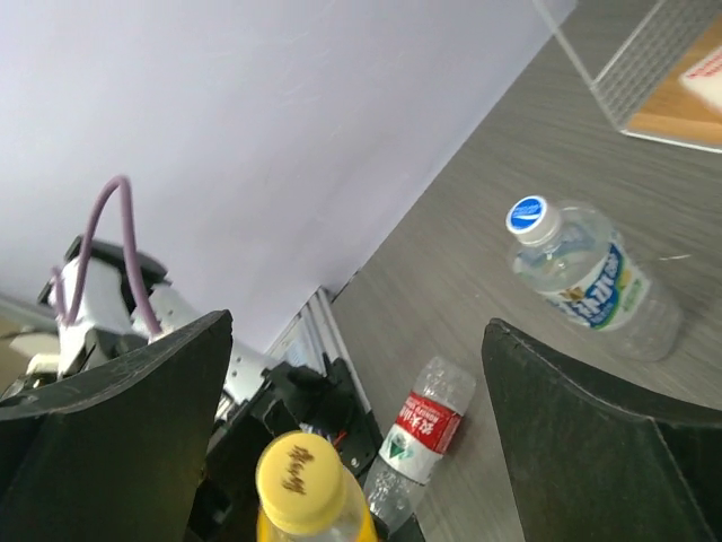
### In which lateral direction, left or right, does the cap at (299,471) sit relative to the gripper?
The cap at (299,471)? left.

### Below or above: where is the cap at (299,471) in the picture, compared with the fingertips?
The cap at (299,471) appears below the fingertips in the picture.

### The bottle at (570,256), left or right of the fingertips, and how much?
For the bottle at (570,256): 14.2 cm to the right.

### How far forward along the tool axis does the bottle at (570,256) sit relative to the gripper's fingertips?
11.6 cm ahead.

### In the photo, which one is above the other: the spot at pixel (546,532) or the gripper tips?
In the photo, the gripper tips are above the spot at pixel (546,532).

